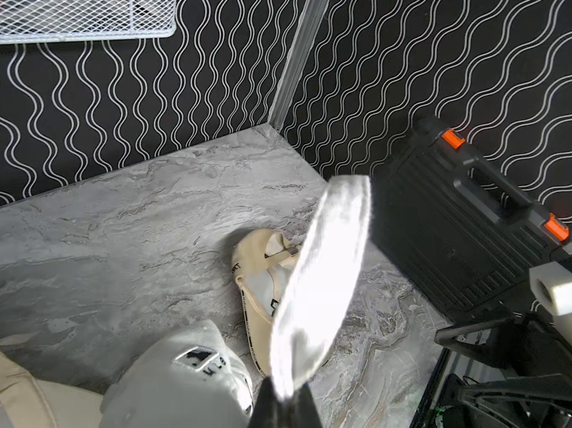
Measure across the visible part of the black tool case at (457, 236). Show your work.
True size ≈ 27.4 cm
Edges: (414, 284), (508, 180)
Size in pixels = √((508 − 414)² + (284 − 180)²) = 140 px
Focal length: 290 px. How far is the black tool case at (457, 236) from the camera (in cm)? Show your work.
Distance = focal length × true size / size in pixels = 290 × 27.4 / 140 = 56.8 cm
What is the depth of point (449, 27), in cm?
52.8
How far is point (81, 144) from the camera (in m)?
0.510
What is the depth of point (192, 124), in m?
0.678
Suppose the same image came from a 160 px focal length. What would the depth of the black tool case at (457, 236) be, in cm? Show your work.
Distance = focal length × true size / size in pixels = 160 × 27.4 / 140 = 31.3 cm
